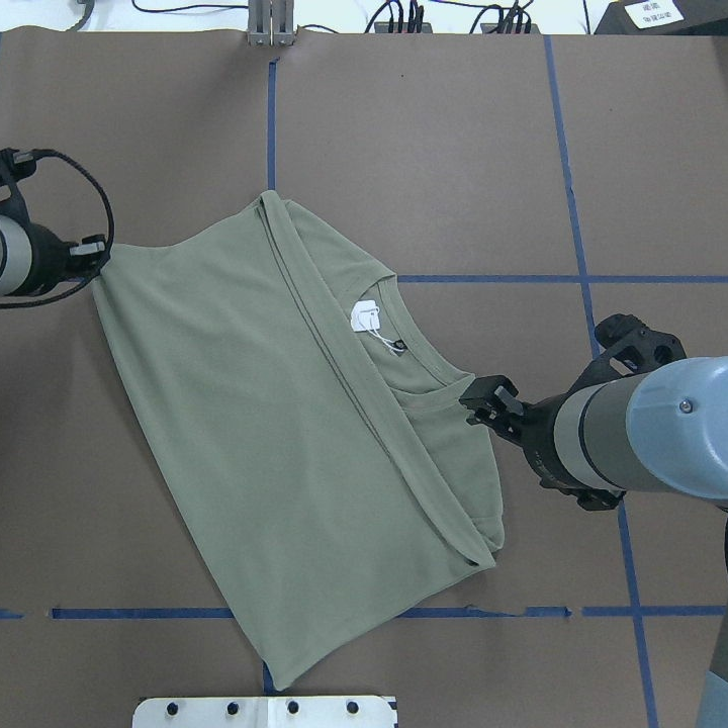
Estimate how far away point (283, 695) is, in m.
0.715
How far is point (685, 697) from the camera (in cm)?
73.4
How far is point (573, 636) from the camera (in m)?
0.755
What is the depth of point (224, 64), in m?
1.023
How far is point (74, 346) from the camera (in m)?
0.863
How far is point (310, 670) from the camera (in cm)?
72.1
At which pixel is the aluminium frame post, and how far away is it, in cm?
(270, 22), 99.1 cm
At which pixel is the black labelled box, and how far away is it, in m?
(642, 17), 1.098 m
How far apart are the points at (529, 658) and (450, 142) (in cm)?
66.0
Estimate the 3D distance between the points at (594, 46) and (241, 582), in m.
0.901
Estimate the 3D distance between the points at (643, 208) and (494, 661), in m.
0.609
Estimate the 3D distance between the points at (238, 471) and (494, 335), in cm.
35.8
